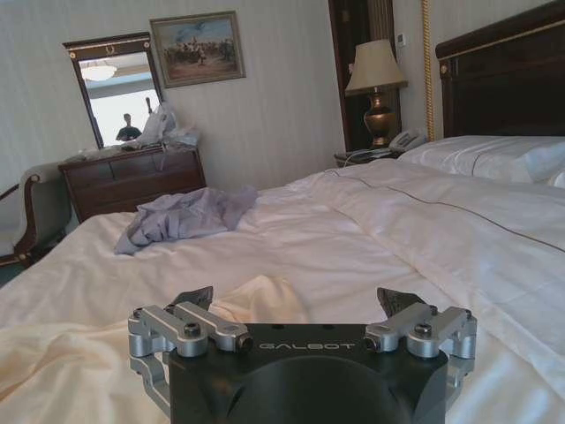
is the surface at (438, 19) closer than 0.84 m to the camera
1: Yes 2: No

2

Can you tell if the surface at (463, 69) is closer to the camera than the surface at (139, 155)?
1: No 2: Yes

2

Depth to the surface at (360, 29), please.
1: 3.39 m 2: 1.55 m

1

Please tell me the depth of the surface at (98, 41) as seen from the camera.
1: 6.14 m 2: 3.09 m 3: 4.35 m

2

Let me know the depth of the surface at (37, 121).
1: 0.79 m 2: 1.58 m 3: 3.17 m 4: 6.33 m

3

Checking: how far is the surface at (139, 155) from the surface at (463, 69)?
1: 4.81 m 2: 9.32 m 3: 2.48 m

3

How far is the surface at (37, 121) located from the surface at (98, 41)?
1: 1.61 m 2: 0.93 m

2

Tell me how far it is between the surface at (438, 19) and the surface at (409, 28).
1: 0.58 m 2: 1.09 m 3: 0.31 m

3

